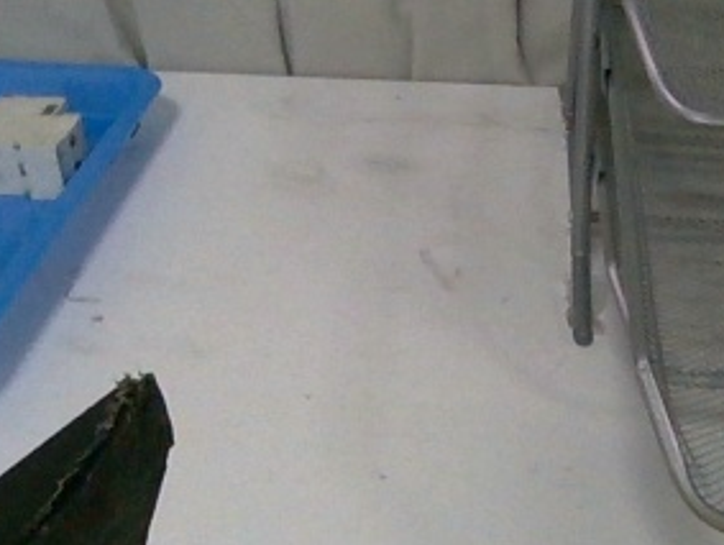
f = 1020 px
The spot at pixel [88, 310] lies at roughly 536 mm from the camera.
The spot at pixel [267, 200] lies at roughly 611 mm from the camera.
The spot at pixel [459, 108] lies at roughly 693 mm from the camera.
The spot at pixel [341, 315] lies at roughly 523 mm from the camera.
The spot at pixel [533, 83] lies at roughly 718 mm from the camera.
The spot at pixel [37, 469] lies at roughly 88 mm from the camera.
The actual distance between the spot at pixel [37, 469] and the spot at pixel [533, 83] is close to 665 mm.
